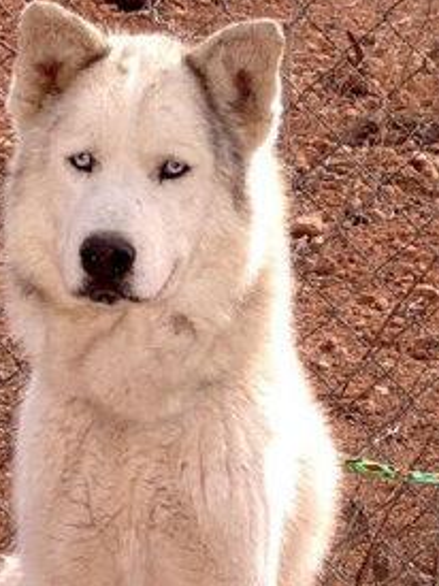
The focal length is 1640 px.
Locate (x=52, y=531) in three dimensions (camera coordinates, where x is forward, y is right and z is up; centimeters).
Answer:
(309, -32, -45)

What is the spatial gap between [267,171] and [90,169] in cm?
44

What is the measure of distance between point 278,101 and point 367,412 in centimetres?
227

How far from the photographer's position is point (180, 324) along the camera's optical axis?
3.17m

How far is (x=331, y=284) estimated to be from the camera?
20.7 ft

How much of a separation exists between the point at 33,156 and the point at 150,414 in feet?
1.82

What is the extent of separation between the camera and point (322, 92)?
8.29m

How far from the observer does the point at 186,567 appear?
9.98 ft

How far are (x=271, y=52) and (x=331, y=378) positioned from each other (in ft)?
8.22

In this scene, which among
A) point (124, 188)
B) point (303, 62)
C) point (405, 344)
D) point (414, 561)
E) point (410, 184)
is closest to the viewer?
point (124, 188)

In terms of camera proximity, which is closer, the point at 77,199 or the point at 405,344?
the point at 77,199

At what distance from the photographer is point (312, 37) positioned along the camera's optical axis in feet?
30.7

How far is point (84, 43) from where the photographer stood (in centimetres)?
319

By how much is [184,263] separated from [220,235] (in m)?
0.10

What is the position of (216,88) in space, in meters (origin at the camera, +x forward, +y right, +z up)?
(3.22, -0.01, 0.40)

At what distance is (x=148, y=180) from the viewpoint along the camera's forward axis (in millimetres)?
3085

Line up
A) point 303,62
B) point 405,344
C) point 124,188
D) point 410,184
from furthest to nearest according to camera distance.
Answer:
point 303,62 > point 410,184 > point 405,344 > point 124,188

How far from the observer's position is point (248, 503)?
9.95 ft

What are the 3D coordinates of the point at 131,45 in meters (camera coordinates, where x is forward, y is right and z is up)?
(3.32, -0.18, 0.49)

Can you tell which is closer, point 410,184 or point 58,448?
point 58,448

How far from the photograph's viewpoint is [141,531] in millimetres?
3047

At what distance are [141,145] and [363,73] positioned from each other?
2.02 metres

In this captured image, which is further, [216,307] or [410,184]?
[410,184]
